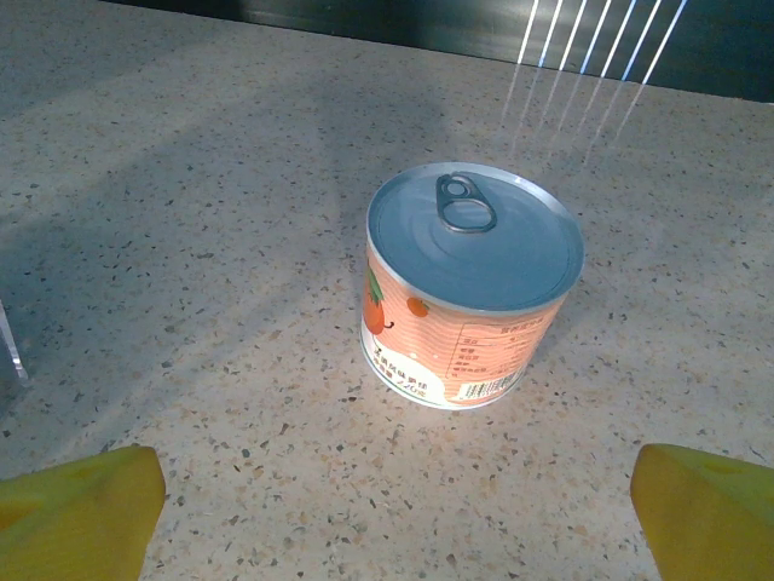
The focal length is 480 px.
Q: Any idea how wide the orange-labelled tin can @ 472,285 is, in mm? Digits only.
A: 67
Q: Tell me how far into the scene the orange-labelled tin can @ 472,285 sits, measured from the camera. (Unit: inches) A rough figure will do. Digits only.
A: 6
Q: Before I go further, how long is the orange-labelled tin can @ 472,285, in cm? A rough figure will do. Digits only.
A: 10
